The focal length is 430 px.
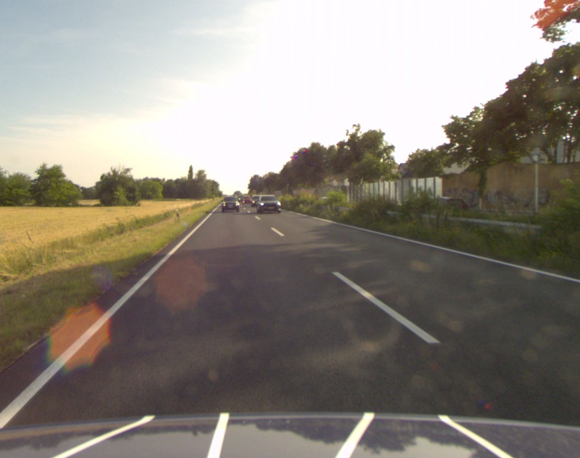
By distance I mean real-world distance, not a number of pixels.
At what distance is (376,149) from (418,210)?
222 feet

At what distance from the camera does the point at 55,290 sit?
24.8 ft

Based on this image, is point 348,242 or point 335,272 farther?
point 348,242

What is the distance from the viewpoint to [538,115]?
33231 mm

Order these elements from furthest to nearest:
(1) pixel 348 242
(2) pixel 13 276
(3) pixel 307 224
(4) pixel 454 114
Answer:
(4) pixel 454 114 → (3) pixel 307 224 → (1) pixel 348 242 → (2) pixel 13 276

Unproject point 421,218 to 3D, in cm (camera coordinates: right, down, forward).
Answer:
(459, -43, 1665)

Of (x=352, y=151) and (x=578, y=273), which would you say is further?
(x=352, y=151)

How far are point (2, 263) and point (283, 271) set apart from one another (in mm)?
8895

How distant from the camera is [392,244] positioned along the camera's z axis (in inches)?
558

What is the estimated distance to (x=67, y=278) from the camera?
9045 millimetres

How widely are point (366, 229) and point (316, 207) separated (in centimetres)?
1470

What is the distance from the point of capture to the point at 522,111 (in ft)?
109

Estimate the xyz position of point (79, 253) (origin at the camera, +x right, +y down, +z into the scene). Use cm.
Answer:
(-918, 107, 1731)

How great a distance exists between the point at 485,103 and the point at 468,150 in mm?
5223

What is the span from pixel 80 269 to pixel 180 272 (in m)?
2.83

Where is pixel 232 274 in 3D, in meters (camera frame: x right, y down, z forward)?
(-1.29, 0.94, 9.00)

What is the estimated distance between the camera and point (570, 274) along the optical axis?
29.5ft

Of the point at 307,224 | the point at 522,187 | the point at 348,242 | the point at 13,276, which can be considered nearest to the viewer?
the point at 13,276

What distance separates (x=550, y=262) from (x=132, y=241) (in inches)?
522

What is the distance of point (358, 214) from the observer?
22580mm

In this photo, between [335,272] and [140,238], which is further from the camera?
[140,238]

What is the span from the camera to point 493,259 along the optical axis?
11.0 meters

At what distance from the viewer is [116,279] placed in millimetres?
8303
